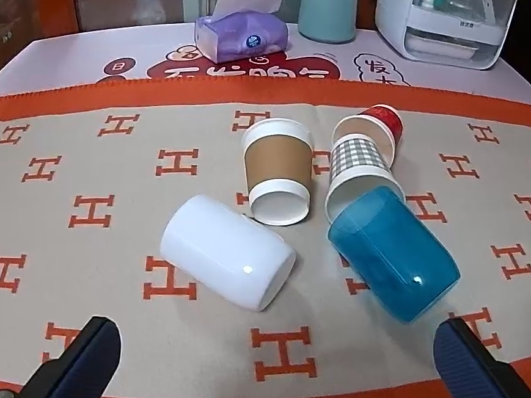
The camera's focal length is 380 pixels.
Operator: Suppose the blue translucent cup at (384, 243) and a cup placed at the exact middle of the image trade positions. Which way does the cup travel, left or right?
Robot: Right.
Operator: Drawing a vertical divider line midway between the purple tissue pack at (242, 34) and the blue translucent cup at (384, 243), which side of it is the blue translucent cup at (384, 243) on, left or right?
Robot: Right.
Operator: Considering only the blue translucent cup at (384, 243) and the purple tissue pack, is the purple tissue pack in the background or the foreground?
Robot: The background.
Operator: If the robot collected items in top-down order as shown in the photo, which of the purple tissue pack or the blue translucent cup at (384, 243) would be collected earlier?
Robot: The purple tissue pack.
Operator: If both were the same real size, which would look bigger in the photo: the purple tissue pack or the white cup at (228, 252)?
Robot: The white cup.
